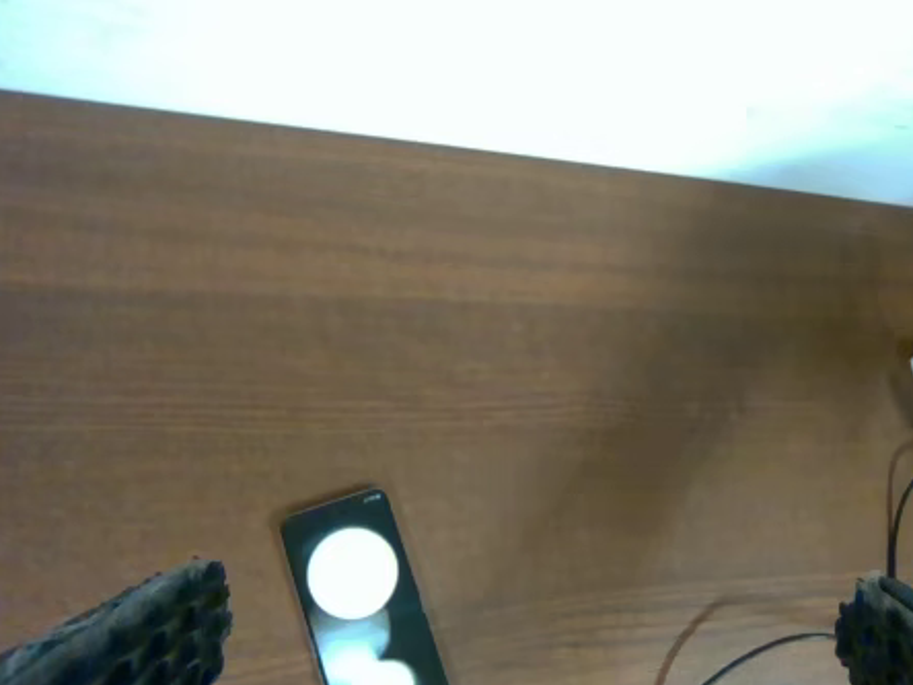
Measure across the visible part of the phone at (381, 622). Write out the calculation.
Physical size ~ 7.0 cm
Opposite edges: (313, 646), (422, 609)
Size in the image = sqrt((422 - 313)**2 + (646 - 609)**2) = 115 px
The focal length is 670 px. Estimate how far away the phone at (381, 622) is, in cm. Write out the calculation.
Distance = focal length * physical size / size in the image = 670 * 7.0 / 115 = 40.8 cm
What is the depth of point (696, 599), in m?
0.52
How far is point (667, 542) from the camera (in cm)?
52.5
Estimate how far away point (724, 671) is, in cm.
50.4
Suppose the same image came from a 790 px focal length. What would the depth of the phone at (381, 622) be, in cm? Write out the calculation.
Distance = focal length * physical size / size in the image = 790 * 7.0 / 115 = 48.1 cm
